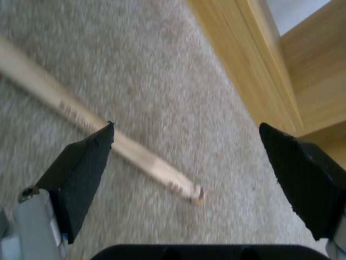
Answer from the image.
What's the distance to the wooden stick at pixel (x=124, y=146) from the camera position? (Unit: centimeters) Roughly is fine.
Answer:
15 centimeters
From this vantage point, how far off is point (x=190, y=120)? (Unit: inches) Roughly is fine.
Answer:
10 inches
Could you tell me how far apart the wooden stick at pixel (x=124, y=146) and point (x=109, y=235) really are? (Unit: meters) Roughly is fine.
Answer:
0.05 meters
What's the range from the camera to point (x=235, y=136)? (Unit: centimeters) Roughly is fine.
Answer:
34 centimeters
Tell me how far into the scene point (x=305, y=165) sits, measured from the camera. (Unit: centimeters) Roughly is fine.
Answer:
8 centimeters
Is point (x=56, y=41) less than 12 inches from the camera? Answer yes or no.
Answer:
yes
